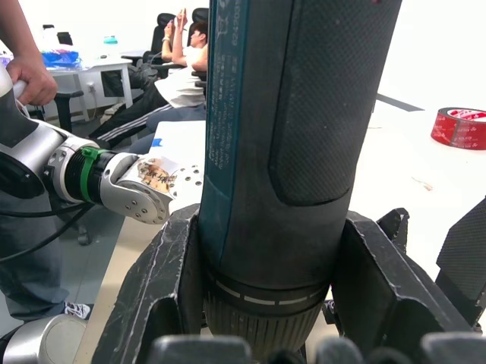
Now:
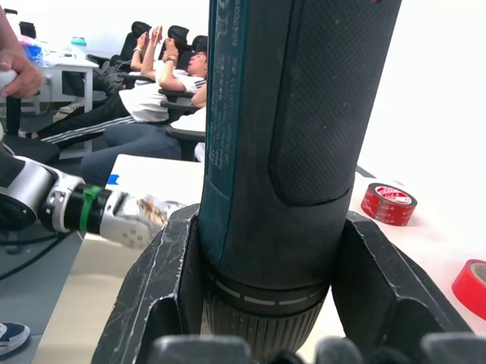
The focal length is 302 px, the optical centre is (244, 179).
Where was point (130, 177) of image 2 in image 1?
[173, 139]
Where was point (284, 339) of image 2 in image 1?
on the gripper
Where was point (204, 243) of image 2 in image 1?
on the gripper
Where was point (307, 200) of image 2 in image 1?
on the gripper
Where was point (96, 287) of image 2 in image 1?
[150, 233]
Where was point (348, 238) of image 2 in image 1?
on the gripper
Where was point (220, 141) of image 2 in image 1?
on the gripper
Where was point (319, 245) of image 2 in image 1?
on the gripper
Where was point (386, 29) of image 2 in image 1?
on the gripper
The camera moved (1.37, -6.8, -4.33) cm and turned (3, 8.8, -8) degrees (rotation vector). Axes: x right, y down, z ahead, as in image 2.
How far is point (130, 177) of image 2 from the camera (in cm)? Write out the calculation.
Match in image 1: (173, 139)
Lens distortion: small
Without the rotation = (173, 139) rotated by (-3, -8.8, 8) degrees = (128, 140)
Disparity in y = 140 − 177 = -37 px
Pixels from centre = 140 − 179 = -39 px
Depth = (focal length × move down − pixels from centre × move ahead) / disparity = (302 × (-6.8) − (-39) × (-4.33)) / (-37) = (-2053.6 − 168.87) / (-37) = -2222.47 / (-37) = 60.1 cm
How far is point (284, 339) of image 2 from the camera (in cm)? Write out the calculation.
Match in image 1: it moves with the camera, so can't triangulate
Estimated depth ≈ 8.0 cm
